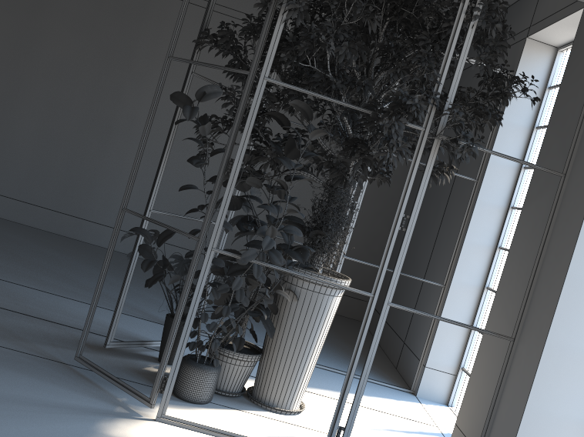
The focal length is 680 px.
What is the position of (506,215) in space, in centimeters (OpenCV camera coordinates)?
(215, -3, 674)

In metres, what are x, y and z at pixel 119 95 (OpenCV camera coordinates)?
(-2.48, -1.77, 9.97)

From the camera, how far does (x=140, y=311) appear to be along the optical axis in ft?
23.0

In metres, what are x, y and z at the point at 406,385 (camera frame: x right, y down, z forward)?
(1.21, 1.76, 7.19)

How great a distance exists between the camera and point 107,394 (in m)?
4.57

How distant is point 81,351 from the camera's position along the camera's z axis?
15.9ft

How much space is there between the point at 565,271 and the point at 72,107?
7.83 metres

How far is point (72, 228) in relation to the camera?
10058 millimetres

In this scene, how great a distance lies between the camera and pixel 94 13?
9.88m

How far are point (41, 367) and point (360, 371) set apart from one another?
351 cm

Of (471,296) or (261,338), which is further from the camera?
(261,338)

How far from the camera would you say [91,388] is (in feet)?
15.1

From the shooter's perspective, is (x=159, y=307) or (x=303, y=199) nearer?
(x=159, y=307)

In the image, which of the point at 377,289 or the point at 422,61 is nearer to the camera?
the point at 377,289

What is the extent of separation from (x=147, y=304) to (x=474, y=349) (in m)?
3.43

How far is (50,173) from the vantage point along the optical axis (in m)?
9.99

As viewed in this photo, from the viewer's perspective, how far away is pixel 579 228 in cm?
404

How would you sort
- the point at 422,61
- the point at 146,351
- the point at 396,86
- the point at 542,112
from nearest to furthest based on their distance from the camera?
the point at 422,61, the point at 396,86, the point at 146,351, the point at 542,112

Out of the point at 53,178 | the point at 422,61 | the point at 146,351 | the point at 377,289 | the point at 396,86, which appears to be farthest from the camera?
the point at 53,178

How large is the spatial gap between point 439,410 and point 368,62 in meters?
3.45

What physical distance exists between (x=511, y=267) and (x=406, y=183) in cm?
117

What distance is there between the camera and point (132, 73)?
9954 millimetres

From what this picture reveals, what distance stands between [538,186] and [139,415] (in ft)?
10.3
